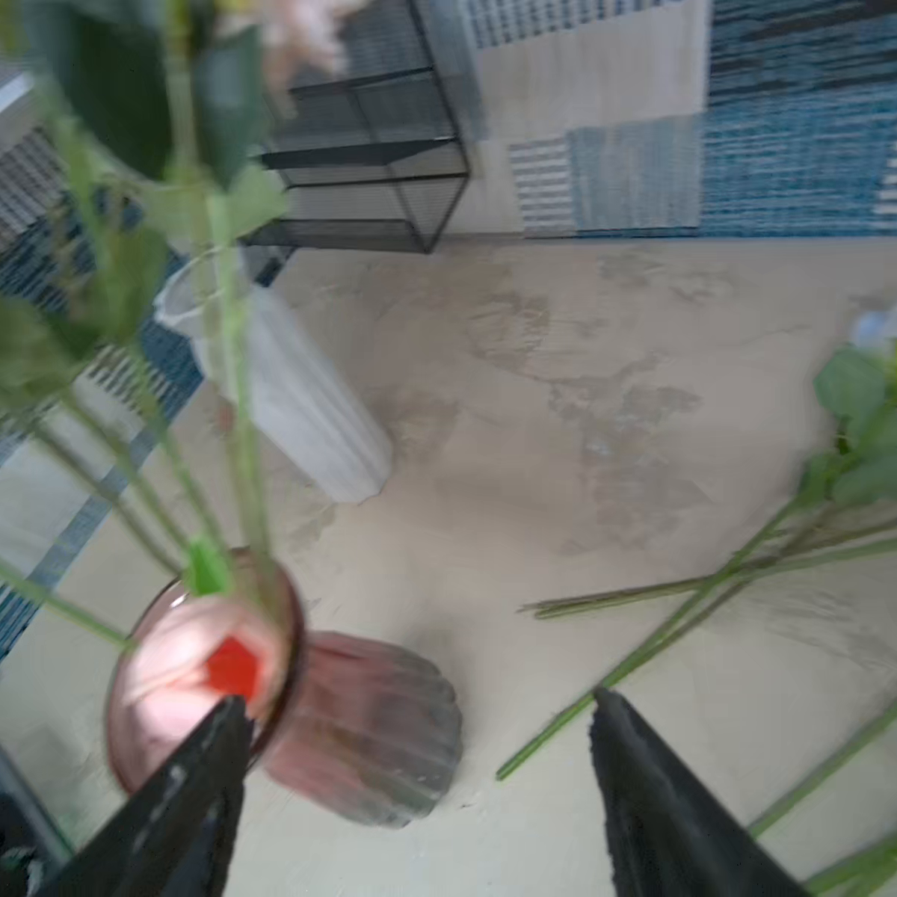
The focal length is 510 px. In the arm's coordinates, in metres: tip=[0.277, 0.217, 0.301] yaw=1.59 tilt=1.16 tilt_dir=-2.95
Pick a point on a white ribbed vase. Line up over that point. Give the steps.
White ribbed vase: at (303, 405)
Spot straight below the gripper: (594, 817)
Error right in the picture ≈ -0.153 m
Error up in the picture ≈ 0.249 m
Picture right, in the arm's axes = (cos(yaw), sin(yaw)) = (cos(1.59), sin(1.59)) = (-0.019, 1.000)
Picture up, in the arm's axes = (-sin(yaw), cos(yaw)) = (-1.000, -0.019)
Move = error right · picture right + error up · picture up = -0.153 · (-0.019, 1.000) + 0.249 · (-1.000, -0.019) = (-0.246, -0.158) m
Goal = tip + move = (0.277, 0.217) + (-0.246, -0.158) = (0.031, 0.059) m
Length of the move = √((-0.246)² + (-0.158)²) = 0.292 m
Already lined up (within 0.02 m)? 0.292 ≥ 0.02, so no
